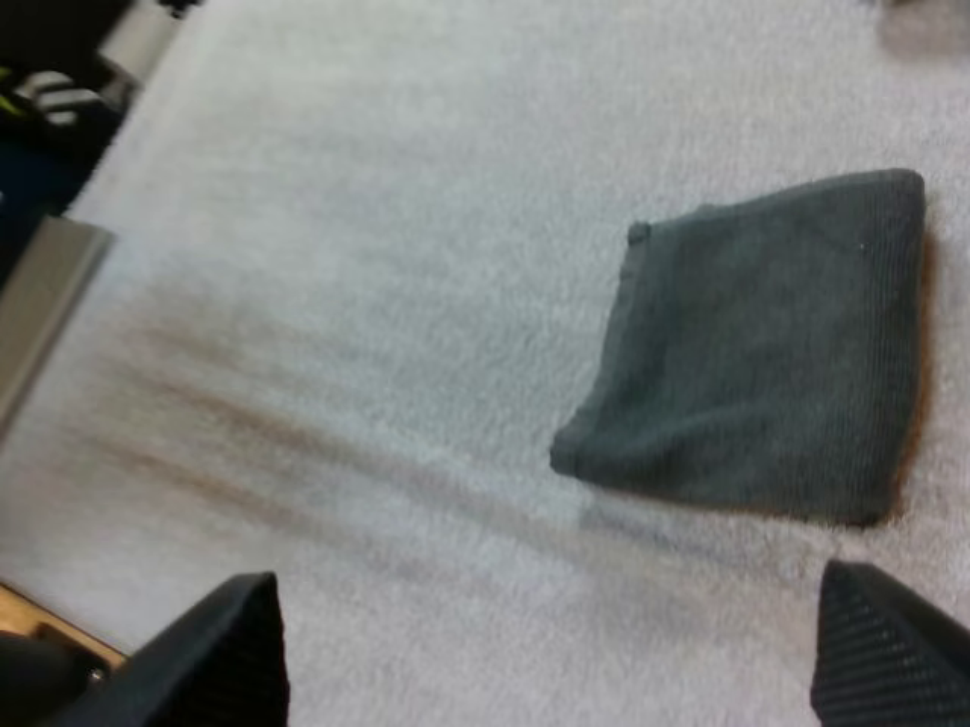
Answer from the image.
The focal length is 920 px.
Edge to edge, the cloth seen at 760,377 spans 0.144 m.
